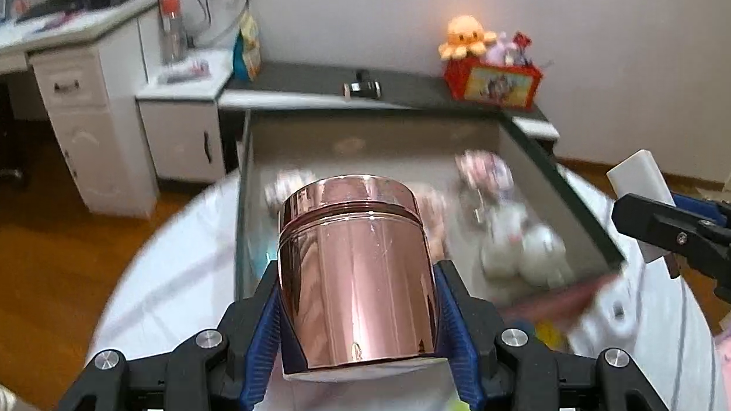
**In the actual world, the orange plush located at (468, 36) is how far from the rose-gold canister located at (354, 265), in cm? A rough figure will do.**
122 centimeters

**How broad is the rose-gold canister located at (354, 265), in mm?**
42 millimeters

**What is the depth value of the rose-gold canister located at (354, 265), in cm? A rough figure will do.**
9 centimeters

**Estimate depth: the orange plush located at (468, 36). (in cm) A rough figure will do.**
113 centimeters

